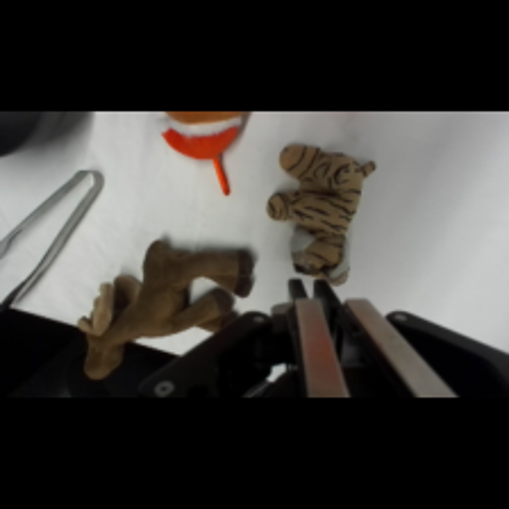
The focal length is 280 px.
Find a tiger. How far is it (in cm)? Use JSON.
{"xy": [323, 207], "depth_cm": 25.3}
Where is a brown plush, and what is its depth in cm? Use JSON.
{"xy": [128, 310], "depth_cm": 32.6}
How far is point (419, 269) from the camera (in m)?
0.324
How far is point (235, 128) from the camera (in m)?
0.258
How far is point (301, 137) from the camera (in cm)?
28.7
